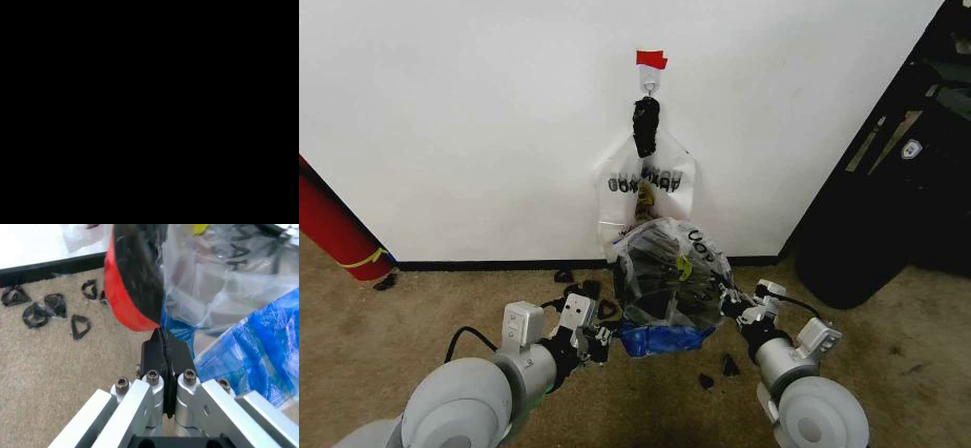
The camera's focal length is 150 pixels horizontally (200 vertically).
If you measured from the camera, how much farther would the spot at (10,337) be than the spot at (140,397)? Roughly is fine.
Depth difference is 339 mm.
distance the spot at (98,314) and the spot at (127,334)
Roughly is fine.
Around 111 mm.
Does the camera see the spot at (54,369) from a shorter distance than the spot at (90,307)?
yes
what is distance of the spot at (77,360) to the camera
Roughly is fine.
It's about 450 mm away.
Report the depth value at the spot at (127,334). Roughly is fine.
Roughly 528 mm from the viewpoint.
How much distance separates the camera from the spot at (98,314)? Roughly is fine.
It's about 517 mm away.
